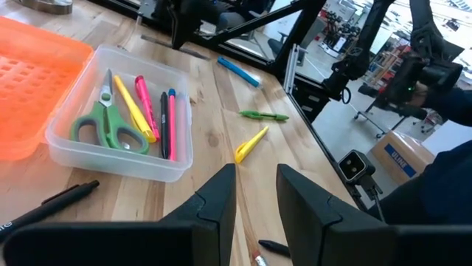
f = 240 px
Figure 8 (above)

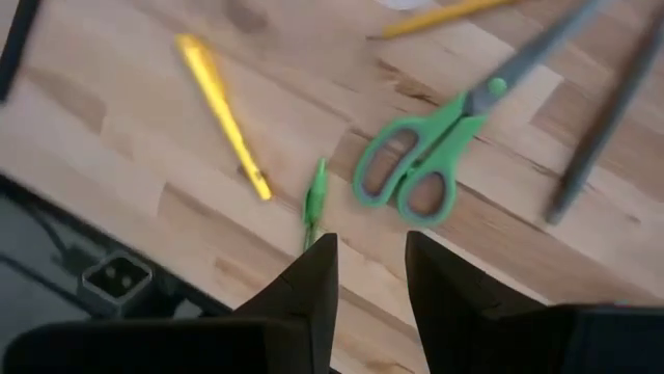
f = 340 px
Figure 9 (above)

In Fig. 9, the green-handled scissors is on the right.
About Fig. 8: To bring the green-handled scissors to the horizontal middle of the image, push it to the right.
